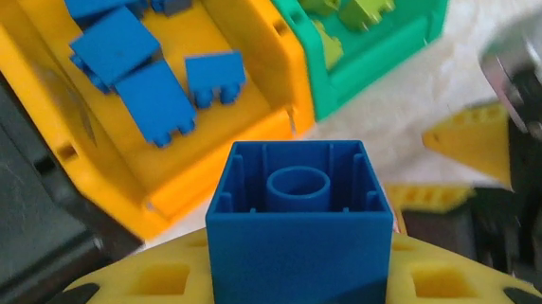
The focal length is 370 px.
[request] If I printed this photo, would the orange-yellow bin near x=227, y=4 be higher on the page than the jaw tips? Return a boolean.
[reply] True
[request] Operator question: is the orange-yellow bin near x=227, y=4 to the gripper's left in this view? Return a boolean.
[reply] True
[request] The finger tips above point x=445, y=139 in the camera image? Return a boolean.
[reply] False
